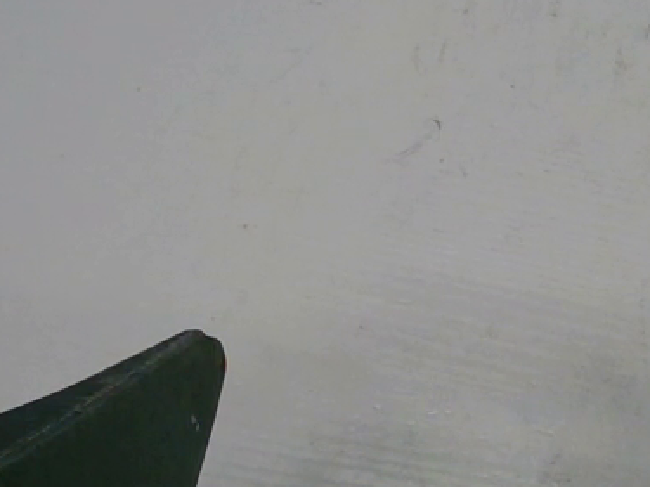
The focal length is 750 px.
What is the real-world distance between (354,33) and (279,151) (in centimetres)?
5.8

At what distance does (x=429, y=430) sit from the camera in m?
0.208

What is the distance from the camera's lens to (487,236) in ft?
0.774

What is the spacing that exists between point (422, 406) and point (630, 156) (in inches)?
4.41

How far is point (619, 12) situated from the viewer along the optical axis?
0.902 feet

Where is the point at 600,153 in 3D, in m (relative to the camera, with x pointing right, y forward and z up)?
(0.094, 0.245, 0.031)

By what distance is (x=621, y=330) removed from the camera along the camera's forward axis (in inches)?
8.42

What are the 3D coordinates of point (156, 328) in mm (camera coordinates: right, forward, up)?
(-49, 237, -26)

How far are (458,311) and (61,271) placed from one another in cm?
12.4

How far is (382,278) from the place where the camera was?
0.234m

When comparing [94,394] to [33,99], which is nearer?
[94,394]

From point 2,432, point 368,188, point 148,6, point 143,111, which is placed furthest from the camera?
point 148,6

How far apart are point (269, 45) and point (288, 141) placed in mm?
45

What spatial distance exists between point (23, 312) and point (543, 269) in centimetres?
15.9

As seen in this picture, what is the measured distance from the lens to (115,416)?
4.42 inches

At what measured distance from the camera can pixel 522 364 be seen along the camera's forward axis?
0.213 m

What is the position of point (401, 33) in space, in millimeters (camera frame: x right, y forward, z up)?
(29, 283, 78)

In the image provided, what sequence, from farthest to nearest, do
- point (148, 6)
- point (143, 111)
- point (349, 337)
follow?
1. point (148, 6)
2. point (143, 111)
3. point (349, 337)

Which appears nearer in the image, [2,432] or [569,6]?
[2,432]

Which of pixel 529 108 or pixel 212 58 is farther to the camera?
pixel 212 58

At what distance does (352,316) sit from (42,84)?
14.8 centimetres

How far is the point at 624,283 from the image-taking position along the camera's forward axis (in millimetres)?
221

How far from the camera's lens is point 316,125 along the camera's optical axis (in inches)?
10.51
